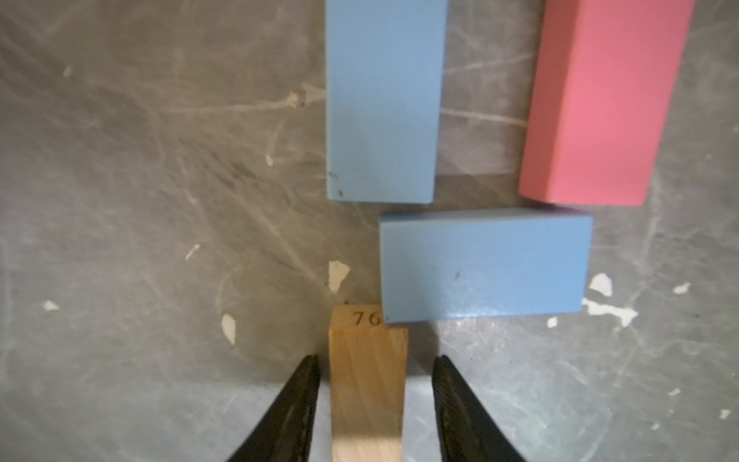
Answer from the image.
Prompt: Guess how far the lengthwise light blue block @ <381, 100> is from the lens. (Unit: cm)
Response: 6.5

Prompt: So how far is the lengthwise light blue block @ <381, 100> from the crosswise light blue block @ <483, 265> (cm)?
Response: 5.2

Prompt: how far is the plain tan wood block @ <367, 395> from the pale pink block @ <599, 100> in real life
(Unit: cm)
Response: 10.4

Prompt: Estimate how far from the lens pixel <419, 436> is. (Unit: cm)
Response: 10.8

